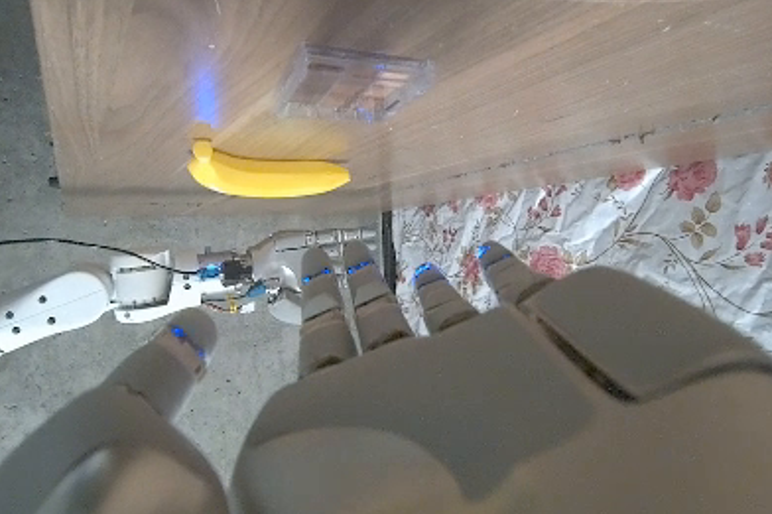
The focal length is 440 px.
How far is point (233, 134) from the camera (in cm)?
35.4
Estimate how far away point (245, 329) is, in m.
1.110
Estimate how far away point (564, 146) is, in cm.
46.8
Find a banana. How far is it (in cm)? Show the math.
Position in the image: (233, 176)
Endpoints: (190, 162), (335, 188)
Apparent size = √((335 − 190)² + (188 − 162)²) = 147 px
Actual size ≈ 14.9 cm
Distance from the camera = focal length × actual size ÷ apparent size = 440 × 14.9 ÷ 147 = 44.6 cm
